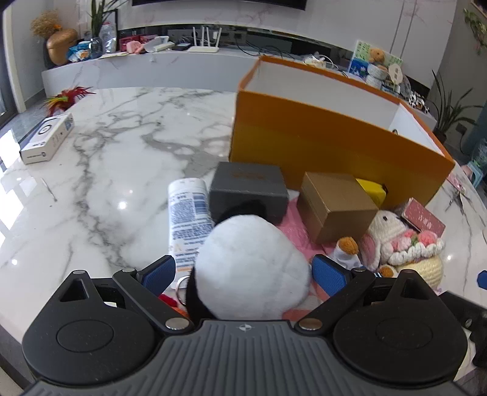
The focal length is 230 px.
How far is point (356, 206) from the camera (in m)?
0.185
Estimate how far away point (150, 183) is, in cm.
26.8
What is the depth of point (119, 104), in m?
0.414
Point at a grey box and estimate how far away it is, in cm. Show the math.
Pixel: (248, 185)
Edges: (210, 191), (287, 194)
Size in the image = √((287 − 210)² + (194 − 191)²) = 77 px
Real size ≈ 7.1 cm
Distance from the camera = focal length × real size ÷ size in the image = 230 × 7.1 ÷ 77 = 21.2 cm
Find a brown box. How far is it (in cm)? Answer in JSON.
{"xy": [335, 203], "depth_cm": 18.3}
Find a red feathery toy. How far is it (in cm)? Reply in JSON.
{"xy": [68, 95], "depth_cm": 43.5}
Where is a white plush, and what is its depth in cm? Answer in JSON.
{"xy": [250, 271], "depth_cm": 13.7}
